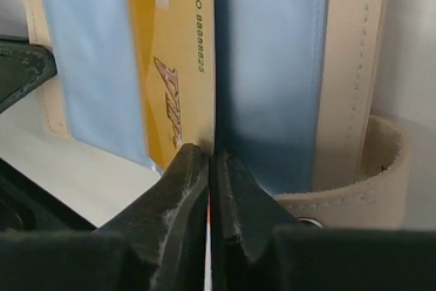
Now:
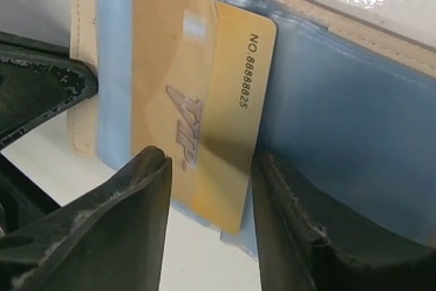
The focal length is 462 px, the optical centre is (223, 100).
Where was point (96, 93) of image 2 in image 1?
[56, 70]
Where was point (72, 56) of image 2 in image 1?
[31, 42]
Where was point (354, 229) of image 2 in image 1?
on the gripper
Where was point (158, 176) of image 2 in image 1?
on the gripper
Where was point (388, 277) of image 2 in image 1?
on the gripper
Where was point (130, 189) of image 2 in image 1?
on the gripper
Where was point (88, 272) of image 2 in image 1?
on the gripper
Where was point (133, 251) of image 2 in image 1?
on the gripper
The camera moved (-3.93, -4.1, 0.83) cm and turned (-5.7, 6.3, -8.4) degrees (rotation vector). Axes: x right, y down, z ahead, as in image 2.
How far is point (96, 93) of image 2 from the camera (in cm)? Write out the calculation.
Match in image 1: (56, 70)
Lens distortion: small
With the camera's turn undone = (56, 70) rotated by (5.7, -6.3, 8.4) degrees = (3, -9)
Parallax in y = -9 - 93 = -102 px
Pixels from centre = -9 - 100 = -109 px
Depth = (focal length * move down - pixels from centre * move ahead) / parallax = (462 * (-4.1) - (-109) * 0.83) / (-102) = (-1894.2 - (-90.47)) / (-102) = -1803.73 / (-102) = 17.7 cm
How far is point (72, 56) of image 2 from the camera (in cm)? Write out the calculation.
Match in image 1: (31, 42)
Lens distortion: small
With the camera's turn undone = (31, 42) rotated by (5.7, -6.3, 8.4) degrees = (-21, -43)
Parallax in y = -43 - 56 = -99 px
Pixels from centre = -43 - 100 = -143 px
Depth = (focal length * move down - pixels from centre * move ahead) / parallax = (462 * (-4.1) - (-143) * 0.83) / (-99) = (-1894.2 - (-118.69)) / (-99) = -1775.51 / (-99) = 17.9 cm
